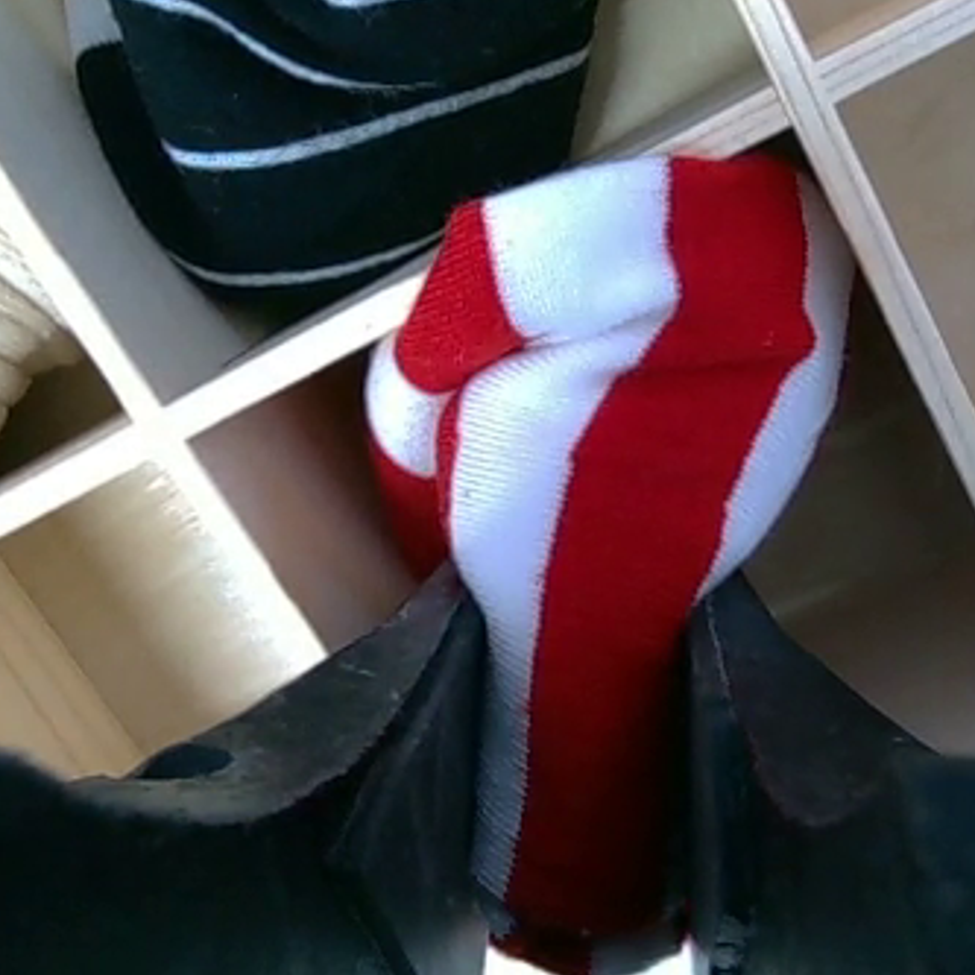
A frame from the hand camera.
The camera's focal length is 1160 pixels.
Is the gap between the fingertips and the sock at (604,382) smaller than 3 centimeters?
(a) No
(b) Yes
(a)
